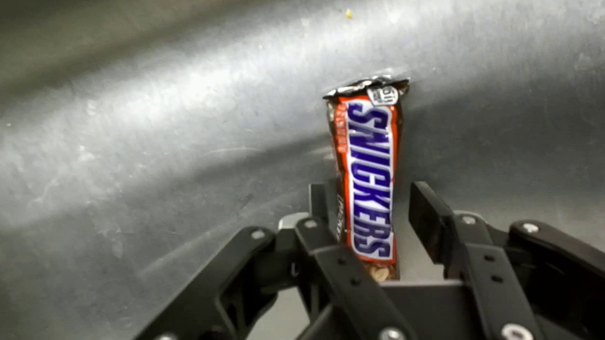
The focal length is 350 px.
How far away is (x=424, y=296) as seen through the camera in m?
0.088

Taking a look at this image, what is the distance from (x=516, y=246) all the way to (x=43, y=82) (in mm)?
224

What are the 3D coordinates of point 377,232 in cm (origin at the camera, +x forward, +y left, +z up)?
(16.1, -3.4, -2.9)

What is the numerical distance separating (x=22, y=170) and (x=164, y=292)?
0.105 metres

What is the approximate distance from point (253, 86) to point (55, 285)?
171 mm

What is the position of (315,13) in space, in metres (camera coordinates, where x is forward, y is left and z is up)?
(0.159, -0.006, 0.071)

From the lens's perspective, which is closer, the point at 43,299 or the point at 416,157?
the point at 416,157

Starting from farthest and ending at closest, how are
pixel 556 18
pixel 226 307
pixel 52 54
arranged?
pixel 52 54, pixel 556 18, pixel 226 307

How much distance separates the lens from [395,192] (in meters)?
0.179

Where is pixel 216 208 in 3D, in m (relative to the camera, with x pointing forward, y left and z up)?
(0.193, 0.047, -0.021)

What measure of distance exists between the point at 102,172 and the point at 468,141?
0.629ft

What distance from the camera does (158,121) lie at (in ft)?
0.596

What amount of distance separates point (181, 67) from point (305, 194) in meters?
0.089

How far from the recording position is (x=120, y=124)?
184 millimetres

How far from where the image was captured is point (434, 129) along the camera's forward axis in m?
0.168

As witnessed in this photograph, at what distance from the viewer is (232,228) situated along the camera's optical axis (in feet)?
0.644

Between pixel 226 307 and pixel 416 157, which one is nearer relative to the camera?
pixel 226 307

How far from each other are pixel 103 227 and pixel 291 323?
0.405 ft

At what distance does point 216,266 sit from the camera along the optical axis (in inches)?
4.00

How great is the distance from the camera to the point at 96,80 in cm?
17.8

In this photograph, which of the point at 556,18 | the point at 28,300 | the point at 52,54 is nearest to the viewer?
the point at 556,18

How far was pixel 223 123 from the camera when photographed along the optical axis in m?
0.179

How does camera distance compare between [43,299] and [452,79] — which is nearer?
[452,79]
